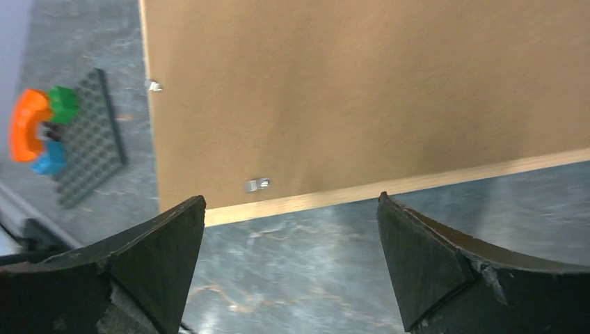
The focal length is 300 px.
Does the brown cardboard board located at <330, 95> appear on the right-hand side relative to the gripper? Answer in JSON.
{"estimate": true}
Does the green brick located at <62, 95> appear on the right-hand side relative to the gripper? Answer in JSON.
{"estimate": false}
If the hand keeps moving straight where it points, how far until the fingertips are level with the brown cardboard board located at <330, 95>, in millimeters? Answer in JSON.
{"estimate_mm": 81}
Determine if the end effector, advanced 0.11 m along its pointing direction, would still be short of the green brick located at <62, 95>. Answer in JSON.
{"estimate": true}
